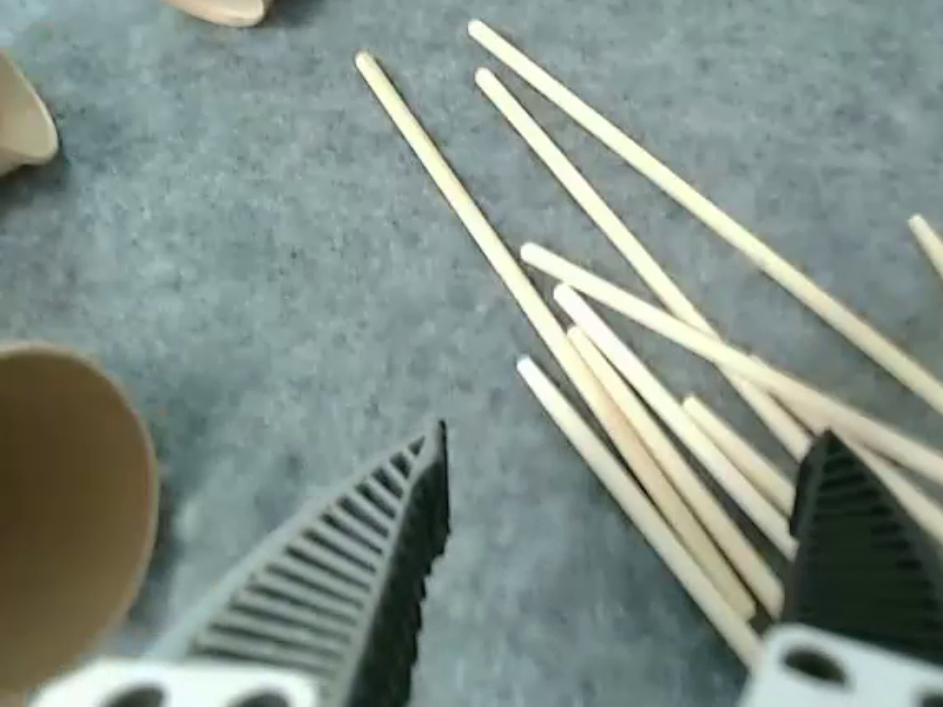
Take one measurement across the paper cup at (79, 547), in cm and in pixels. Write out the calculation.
Actual size ≈ 6.3 cm
Edge pixels: (79, 356), (79, 658)
Size in pixels = 658 - 356 = 302 px
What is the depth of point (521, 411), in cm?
19.0
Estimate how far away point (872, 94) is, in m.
0.219
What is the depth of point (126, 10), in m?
0.239
